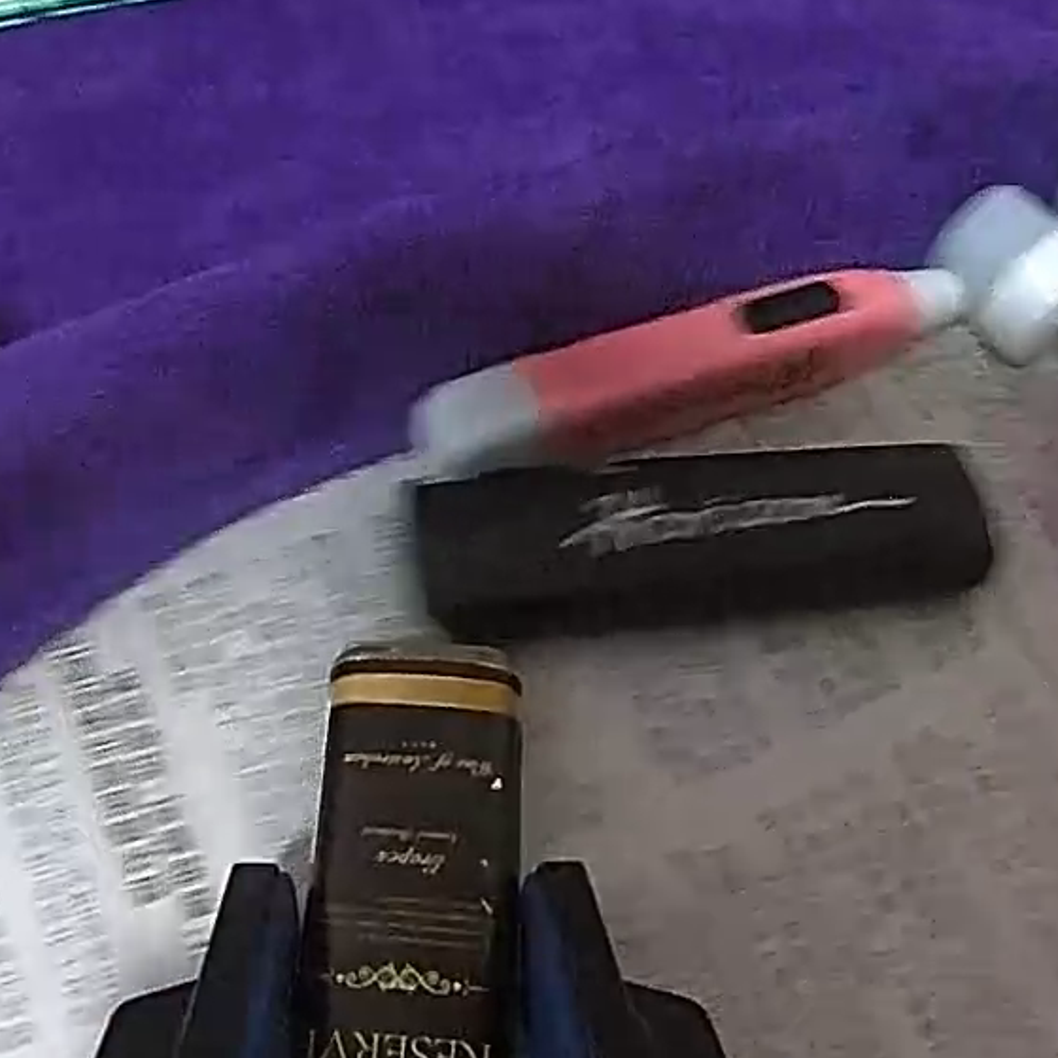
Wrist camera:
To shove the black case @ (877, 524) toward the middle of the image, which side of it do you press on, right or left? -> right
Starting from the middle of the photo, should the arm slide right or left to avoid the black case @ (877, 524)? -> left
